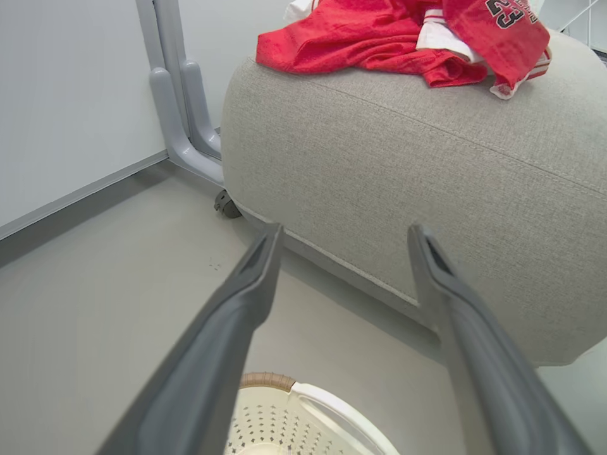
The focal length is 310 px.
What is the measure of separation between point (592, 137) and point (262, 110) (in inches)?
13.79

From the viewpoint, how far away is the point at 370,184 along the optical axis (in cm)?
32.9

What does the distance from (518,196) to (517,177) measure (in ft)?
0.057

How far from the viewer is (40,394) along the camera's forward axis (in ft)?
1.307

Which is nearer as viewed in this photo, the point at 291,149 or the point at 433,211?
the point at 433,211

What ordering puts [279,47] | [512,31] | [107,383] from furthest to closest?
[107,383], [279,47], [512,31]

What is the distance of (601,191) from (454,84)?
0.171 metres

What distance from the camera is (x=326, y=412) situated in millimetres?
273

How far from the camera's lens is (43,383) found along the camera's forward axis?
0.407 meters

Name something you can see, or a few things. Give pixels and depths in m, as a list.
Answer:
- clothing (374,38): 0.320 m

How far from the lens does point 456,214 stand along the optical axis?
0.292 meters

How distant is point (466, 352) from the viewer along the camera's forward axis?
6.3 cm

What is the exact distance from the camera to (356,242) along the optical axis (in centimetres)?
38.5

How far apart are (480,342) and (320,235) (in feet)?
1.164

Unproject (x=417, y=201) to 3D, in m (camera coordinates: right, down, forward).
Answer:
(0.118, -0.026, 0.308)

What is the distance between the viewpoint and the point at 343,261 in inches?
16.65

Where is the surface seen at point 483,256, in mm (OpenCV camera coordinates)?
(182, 30, 296)

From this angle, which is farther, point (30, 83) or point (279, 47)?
point (30, 83)
